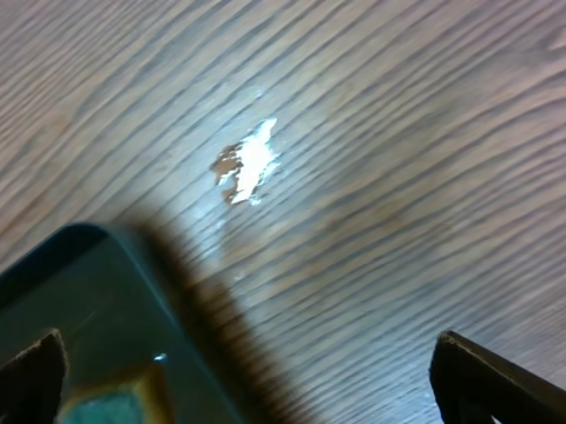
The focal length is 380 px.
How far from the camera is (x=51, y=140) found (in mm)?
203

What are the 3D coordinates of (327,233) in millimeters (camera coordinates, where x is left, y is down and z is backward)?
(-22, 11, -202)

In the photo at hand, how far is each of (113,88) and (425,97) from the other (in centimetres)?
16.1

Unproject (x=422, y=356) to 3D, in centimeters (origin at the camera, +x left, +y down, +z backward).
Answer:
(-7.2, 7.5, -20.6)

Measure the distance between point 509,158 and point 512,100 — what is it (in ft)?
0.09

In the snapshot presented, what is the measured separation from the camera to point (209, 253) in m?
0.21

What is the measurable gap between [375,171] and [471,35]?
0.08 metres

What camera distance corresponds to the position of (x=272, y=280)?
20.6 centimetres

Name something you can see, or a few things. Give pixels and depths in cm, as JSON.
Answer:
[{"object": "sponge", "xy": [127, 399], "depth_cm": 18.5}]

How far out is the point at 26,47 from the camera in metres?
0.20

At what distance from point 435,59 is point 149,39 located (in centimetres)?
14.5

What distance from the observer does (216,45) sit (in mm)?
195

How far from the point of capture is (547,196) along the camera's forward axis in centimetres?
19.5

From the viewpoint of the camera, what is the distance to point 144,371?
0.20m

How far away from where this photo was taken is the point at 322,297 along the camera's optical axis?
20.5 centimetres
